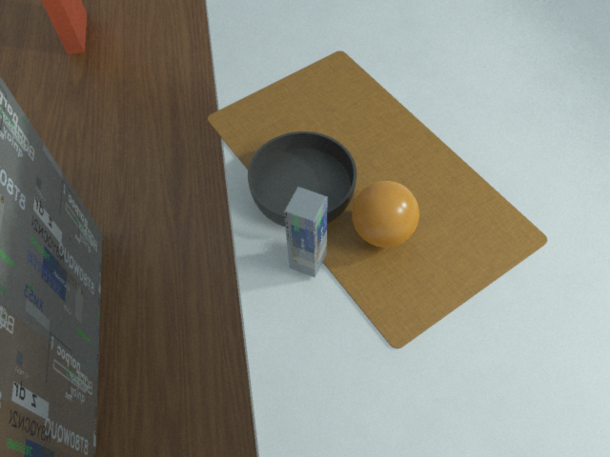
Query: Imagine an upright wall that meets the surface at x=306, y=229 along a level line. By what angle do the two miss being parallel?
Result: Roughly 0 degrees.
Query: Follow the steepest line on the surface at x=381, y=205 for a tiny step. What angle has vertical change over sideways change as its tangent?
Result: Roughly 22 degrees.
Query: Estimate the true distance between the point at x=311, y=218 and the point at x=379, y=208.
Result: Roughly 8.6 centimeters.
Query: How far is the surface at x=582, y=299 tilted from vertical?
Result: Roughly 90 degrees.
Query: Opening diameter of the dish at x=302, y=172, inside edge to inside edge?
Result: Roughly 11.1 centimeters.
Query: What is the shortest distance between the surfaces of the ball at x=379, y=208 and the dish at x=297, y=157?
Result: Roughly 1.2 centimeters.
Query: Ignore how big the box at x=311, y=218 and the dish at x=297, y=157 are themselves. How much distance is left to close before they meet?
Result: Roughly 1.7 centimeters.
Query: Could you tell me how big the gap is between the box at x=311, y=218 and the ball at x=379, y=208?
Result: Roughly 3.2 centimeters.
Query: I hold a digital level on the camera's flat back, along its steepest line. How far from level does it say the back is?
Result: Roughly 32 degrees.
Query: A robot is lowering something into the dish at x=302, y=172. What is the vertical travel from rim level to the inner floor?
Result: Roughly 2.4 centimeters.
